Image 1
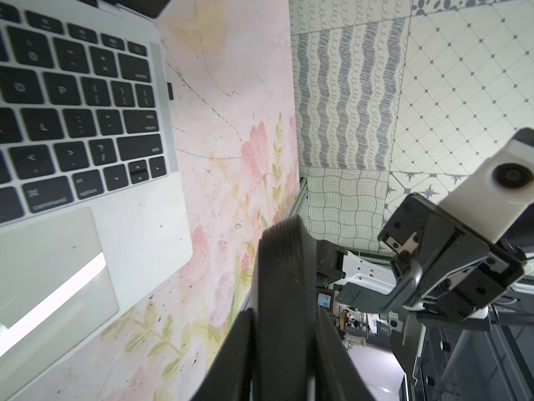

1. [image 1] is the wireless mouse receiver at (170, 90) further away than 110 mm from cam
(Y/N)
Y
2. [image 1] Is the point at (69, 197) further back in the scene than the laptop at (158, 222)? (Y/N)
N
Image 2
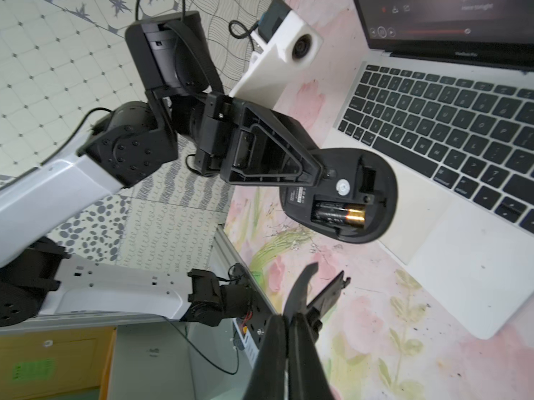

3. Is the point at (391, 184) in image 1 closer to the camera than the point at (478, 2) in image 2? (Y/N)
N
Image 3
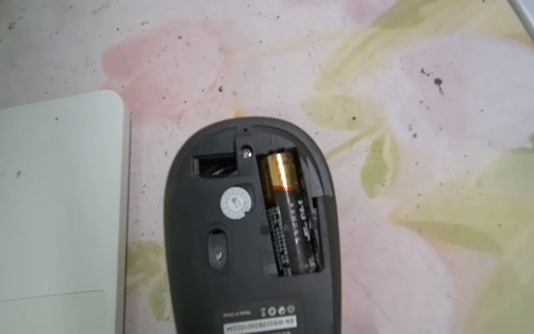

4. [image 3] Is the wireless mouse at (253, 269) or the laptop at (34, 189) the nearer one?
the wireless mouse
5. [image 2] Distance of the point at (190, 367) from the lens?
approximately 788 mm
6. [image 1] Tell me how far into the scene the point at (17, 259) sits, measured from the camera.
approximately 134 mm
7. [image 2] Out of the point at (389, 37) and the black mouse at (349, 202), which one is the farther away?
the point at (389, 37)
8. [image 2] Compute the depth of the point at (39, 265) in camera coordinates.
approximately 348 mm
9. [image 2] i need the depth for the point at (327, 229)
approximately 162 mm
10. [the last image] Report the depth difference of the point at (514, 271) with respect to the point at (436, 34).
approximately -35 mm
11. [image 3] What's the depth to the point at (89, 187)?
approximately 145 mm
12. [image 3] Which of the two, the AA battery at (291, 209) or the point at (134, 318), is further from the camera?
the point at (134, 318)
